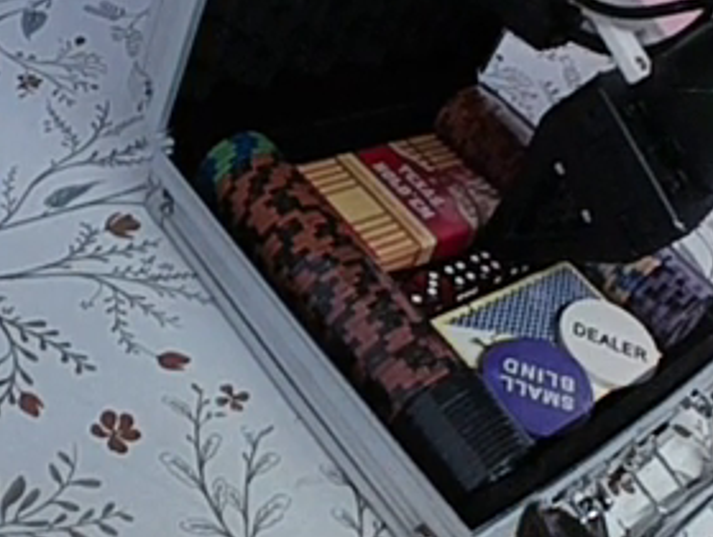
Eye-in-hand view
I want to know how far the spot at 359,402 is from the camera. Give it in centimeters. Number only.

28.8

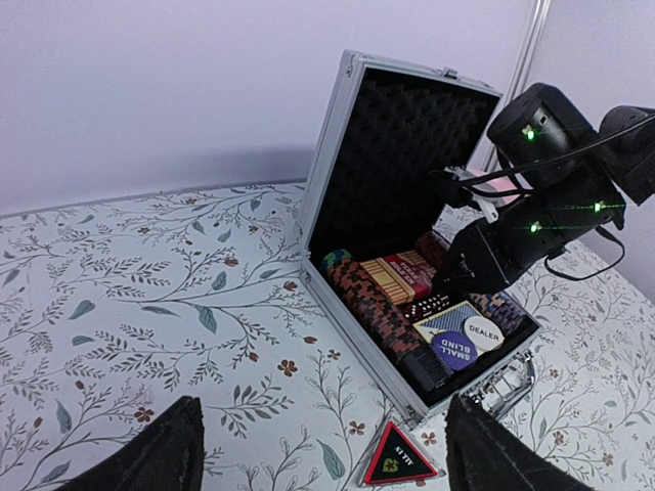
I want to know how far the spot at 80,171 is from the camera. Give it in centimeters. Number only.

41.9

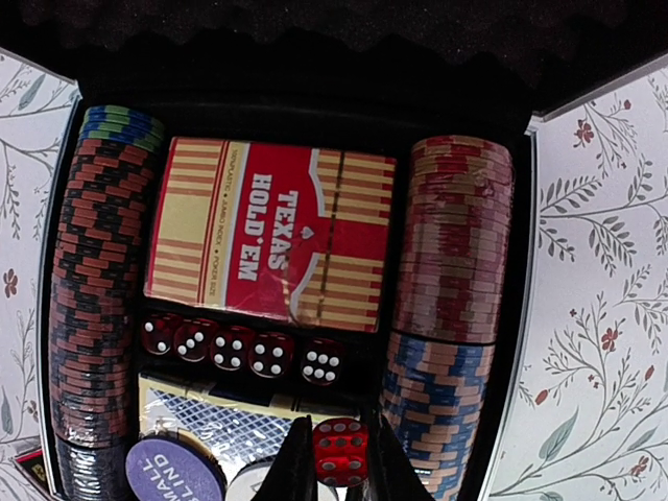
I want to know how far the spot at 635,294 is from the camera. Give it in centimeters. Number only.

14.9

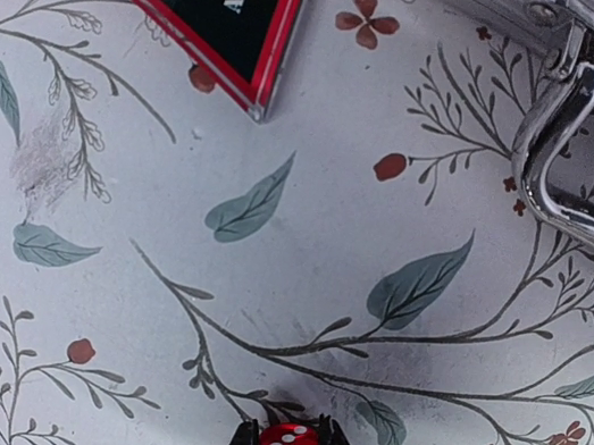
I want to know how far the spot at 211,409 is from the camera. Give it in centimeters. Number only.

9.8

